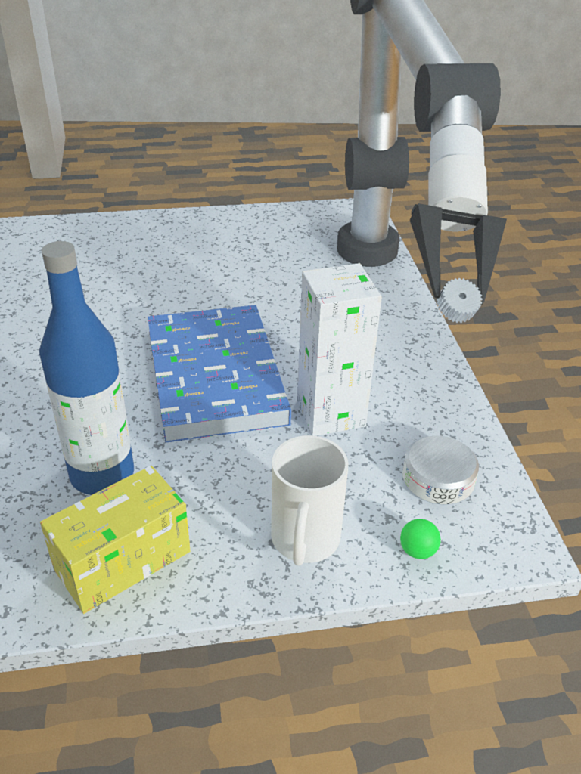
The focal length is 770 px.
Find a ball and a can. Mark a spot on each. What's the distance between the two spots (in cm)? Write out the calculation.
Ball: at (420, 538), depth: about 80.2 cm
Can: at (440, 469), depth: about 88.1 cm
Offset in the image plane: about 7.3 cm
Depth offset = 88.1 - 80.2 = 7.9 cm
Total distance = sqrt(offset in the image plane^2 + depth offset^2) = sqrt(7.3^2 + 7.9^2) = 10.8 cm
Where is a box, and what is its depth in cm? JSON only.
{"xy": [337, 347], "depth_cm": 88.2}
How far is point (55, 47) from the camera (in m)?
3.416
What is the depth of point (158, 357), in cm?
103.5
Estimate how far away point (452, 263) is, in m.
2.754
